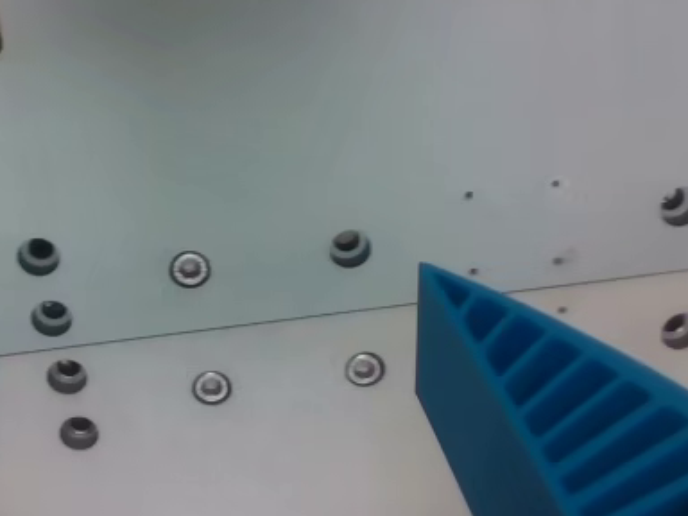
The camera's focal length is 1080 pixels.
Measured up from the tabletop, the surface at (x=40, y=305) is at 0mm.
